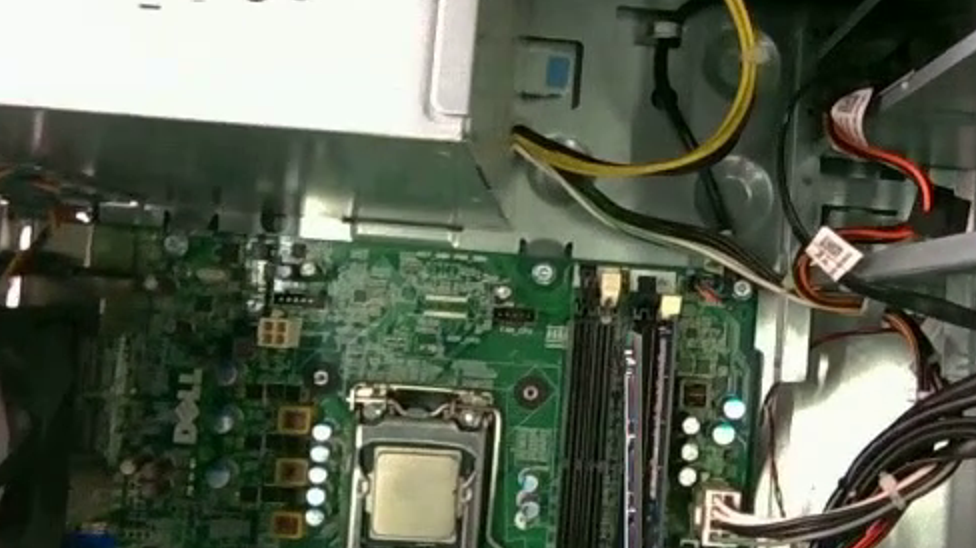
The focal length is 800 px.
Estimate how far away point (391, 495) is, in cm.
27.8
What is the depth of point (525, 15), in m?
0.283
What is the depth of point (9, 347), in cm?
21.1
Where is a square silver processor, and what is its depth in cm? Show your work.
Pixel: (415, 483)
Endpoints: (413, 540), (416, 450)
Size in the image = √((416 − 413)² + (540 − 450)²) = 90 px
True size ≈ 3.2 cm
Depth = focal length × true size / size in the image = 800 × 3.2 / 90 = 28.4 cm
